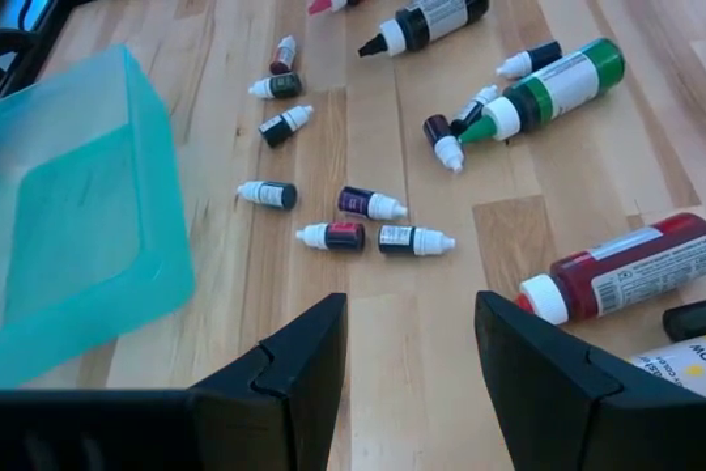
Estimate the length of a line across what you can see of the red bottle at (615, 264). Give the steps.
Actual size ≈ 3.3 cm
Endpoints: (607, 242), (631, 303)
Size in pixels = √((631 - 607)² + (303 - 242)²) = 66 px
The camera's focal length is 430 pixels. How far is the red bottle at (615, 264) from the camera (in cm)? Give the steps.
Depth = focal length × actual size / size in pixels = 430 × 3.3 / 66 = 21.5 cm
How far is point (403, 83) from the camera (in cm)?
36.3
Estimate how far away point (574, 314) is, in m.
0.221
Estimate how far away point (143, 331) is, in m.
0.304
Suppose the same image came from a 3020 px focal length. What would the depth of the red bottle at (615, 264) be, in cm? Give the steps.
Depth = focal length × actual size / size in pixels = 3020 × 3.3 / 66 = 151.0 cm
